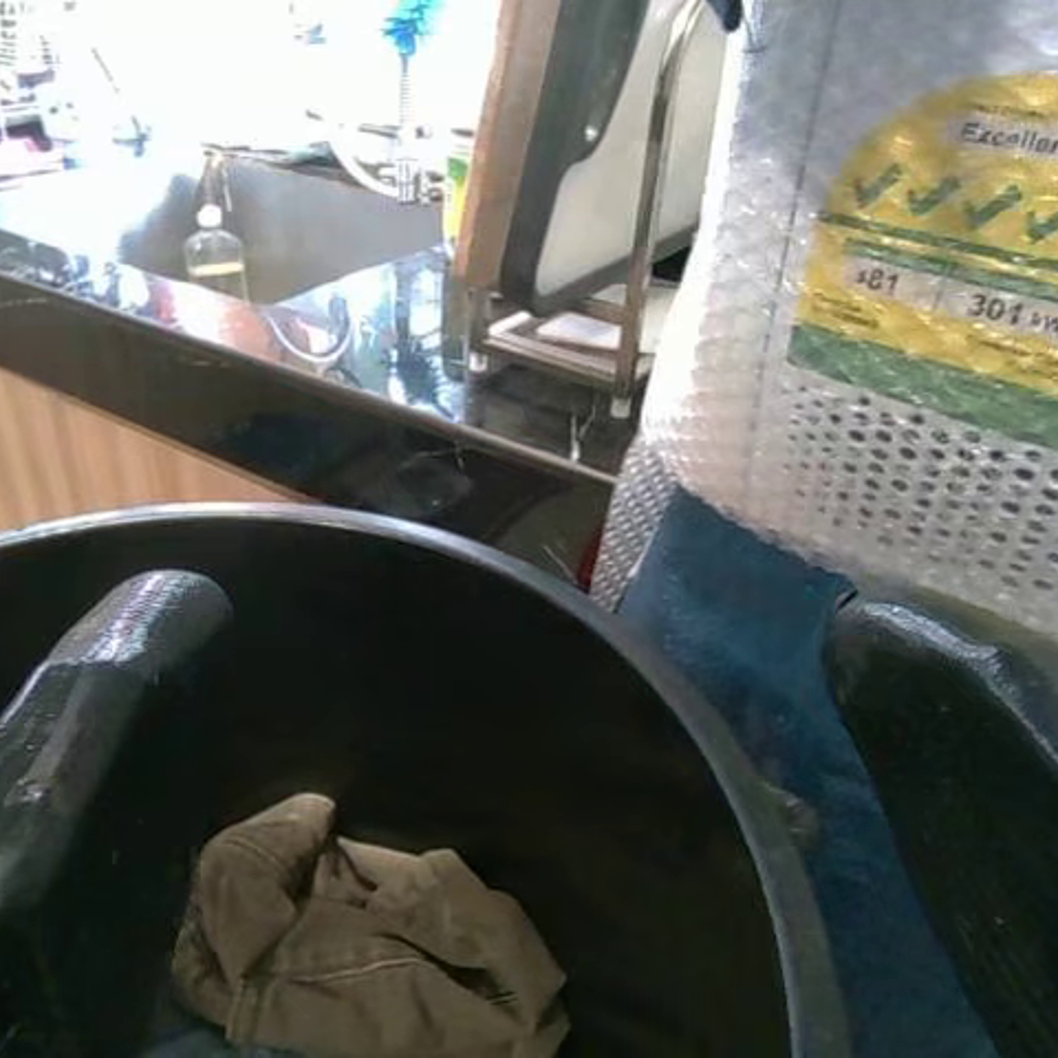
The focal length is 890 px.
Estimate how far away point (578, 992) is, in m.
0.295
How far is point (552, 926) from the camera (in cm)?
30.6
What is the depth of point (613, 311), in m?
0.523
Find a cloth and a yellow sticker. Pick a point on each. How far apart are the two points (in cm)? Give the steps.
Cloth: pixel (327, 946), depth ≈ 31.4 cm
Yellow sticker: pixel (979, 287), depth ≈ 21.9 cm
Difference across the image ≈ 27.3 cm
Depth difference = 31.4 - 21.9 = 9.5 cm
Total distance = sqrt(difference across the image^2 + depth difference^2) = sqrt(27.3^2 + 9.5^2) = 28.9 cm
